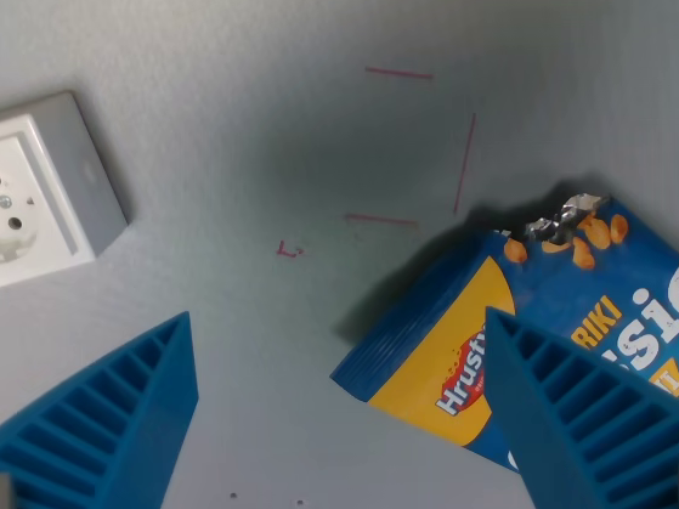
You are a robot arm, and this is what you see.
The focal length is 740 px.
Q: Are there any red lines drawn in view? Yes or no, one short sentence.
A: Yes, there are a few thin red lines drawn on the surface.
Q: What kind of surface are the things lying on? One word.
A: Table
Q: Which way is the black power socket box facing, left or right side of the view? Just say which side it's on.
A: Left side, but it's white, not black.
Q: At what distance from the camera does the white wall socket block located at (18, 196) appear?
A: 259 mm
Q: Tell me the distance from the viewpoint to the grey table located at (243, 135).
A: 286 mm
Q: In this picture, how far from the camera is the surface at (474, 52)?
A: 276 mm
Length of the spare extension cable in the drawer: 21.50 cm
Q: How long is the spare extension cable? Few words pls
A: 21.50 cm
